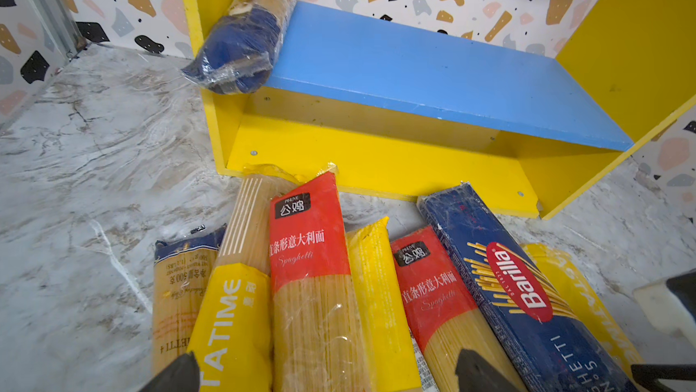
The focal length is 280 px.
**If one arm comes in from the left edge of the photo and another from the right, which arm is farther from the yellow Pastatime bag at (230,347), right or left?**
right

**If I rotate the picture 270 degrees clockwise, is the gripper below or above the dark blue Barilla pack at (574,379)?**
below

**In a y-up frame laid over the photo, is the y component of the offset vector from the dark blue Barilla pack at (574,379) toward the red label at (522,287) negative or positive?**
positive

